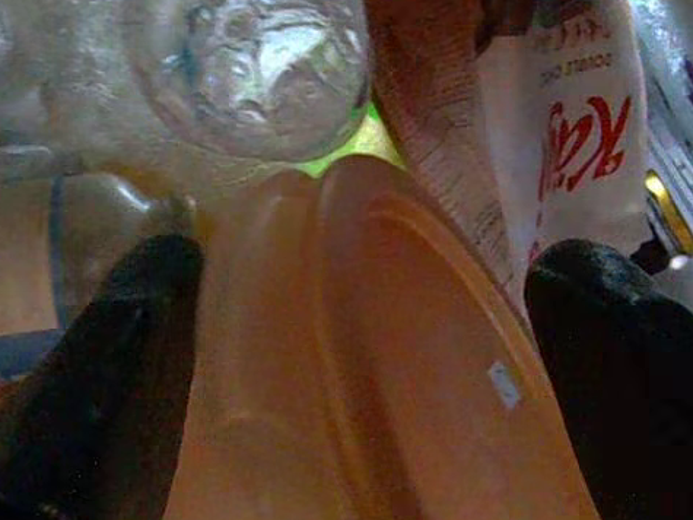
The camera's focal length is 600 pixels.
- Figure out whether the red-and-white packet near <555, 133> or pixel <342, 361> is nearer the camera. Reply in plain English.
- It looks like pixel <342, 361> is nearer.
- Figure out whether pixel <401, 126> or pixel <333, 431> is nearer the camera. Reply in plain English.
- It looks like pixel <333, 431> is nearer.
- Figure out whether pixel <221, 249> or pixel <505, 41> is nearer the camera. Reply in plain English.
- It looks like pixel <221, 249> is nearer.
- Pixel <480, 211> — depth in inches? Reply in plain English.
- 9.2 in from the camera.
